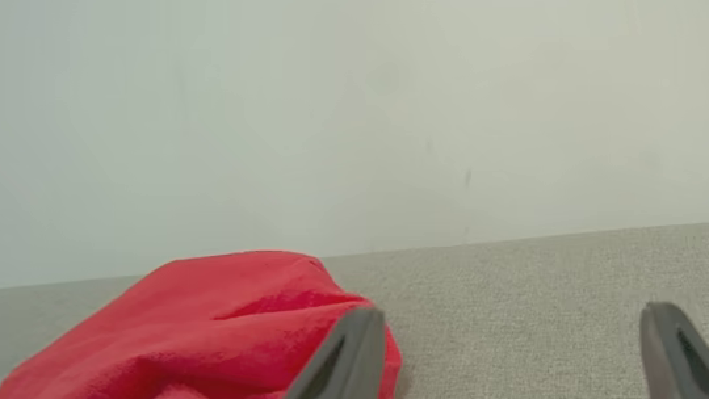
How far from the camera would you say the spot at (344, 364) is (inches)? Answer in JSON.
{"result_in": 3.7}
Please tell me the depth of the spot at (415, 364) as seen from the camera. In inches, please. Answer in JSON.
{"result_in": 12.8}
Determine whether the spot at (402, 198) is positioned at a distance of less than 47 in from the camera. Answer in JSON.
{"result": true}
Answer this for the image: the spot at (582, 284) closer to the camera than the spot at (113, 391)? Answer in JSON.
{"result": false}
